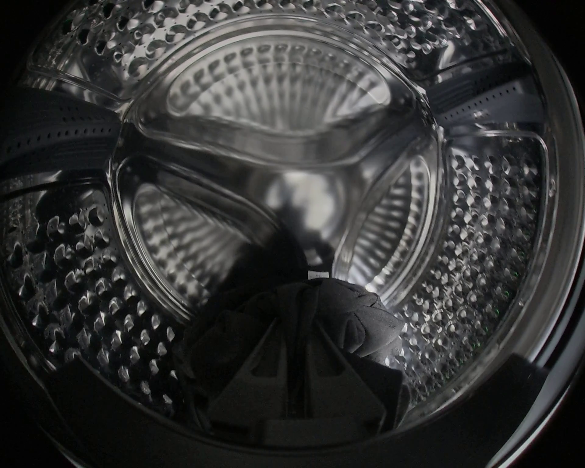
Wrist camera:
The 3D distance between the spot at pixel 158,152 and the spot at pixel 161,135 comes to 2 centimetres.
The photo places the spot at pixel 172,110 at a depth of 12 centimetres.
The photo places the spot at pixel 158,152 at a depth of 13 centimetres.
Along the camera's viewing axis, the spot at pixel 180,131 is 13 centimetres out.
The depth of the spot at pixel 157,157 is 13 centimetres.
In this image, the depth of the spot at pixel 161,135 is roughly 12 centimetres.
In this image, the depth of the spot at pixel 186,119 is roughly 13 centimetres.
